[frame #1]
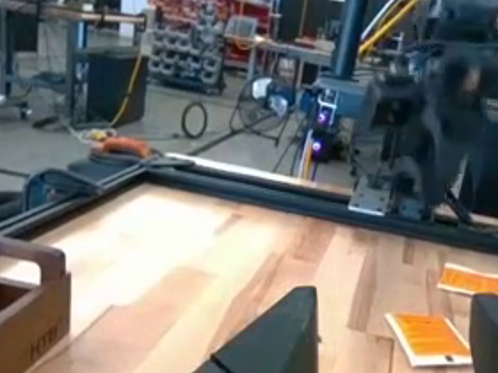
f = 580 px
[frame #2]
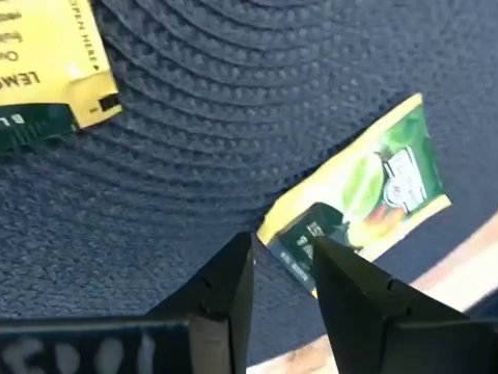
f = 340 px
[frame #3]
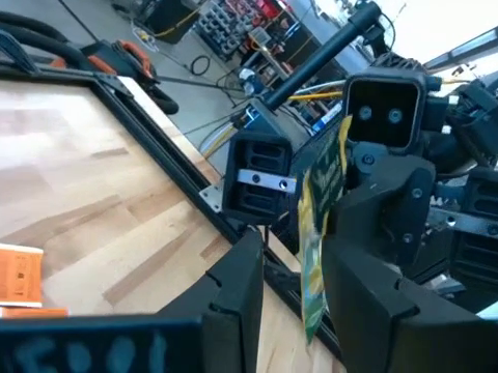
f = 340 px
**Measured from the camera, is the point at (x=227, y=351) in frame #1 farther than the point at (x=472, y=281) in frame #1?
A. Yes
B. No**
B

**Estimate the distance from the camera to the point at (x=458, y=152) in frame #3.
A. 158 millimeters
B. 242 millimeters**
B

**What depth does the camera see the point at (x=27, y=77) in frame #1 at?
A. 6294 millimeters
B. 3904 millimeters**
B

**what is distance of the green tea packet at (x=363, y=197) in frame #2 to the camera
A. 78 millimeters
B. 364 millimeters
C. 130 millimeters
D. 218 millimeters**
C

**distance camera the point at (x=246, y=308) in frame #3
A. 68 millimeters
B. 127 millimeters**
A

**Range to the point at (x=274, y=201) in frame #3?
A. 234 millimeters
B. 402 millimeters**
A

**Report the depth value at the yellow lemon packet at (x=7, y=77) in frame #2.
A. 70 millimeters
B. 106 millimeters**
A

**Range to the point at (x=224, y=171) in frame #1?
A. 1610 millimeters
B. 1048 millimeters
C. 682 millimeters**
C

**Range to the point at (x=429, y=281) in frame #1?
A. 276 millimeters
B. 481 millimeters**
B

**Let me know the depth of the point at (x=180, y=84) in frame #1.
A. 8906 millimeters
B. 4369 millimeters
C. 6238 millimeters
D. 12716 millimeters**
B

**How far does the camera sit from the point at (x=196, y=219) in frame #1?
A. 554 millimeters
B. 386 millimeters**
A

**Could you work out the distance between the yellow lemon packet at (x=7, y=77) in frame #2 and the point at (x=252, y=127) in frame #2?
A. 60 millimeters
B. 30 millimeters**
A

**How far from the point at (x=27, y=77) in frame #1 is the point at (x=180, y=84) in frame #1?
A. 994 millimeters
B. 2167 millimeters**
A

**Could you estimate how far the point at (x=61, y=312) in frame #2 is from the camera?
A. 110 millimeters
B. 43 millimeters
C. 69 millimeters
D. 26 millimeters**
A

